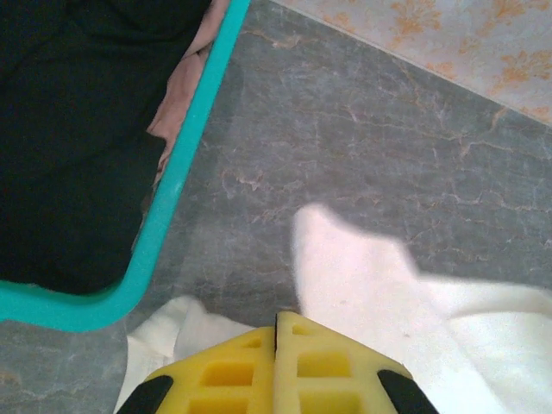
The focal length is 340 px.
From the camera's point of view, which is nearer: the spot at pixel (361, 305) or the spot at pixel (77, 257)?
the spot at pixel (77, 257)
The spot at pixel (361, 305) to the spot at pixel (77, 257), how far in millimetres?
243 millimeters
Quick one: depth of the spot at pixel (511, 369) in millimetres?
333 millimeters
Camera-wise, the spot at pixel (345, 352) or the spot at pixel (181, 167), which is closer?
the spot at pixel (345, 352)
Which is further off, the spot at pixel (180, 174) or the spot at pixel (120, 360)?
the spot at pixel (120, 360)
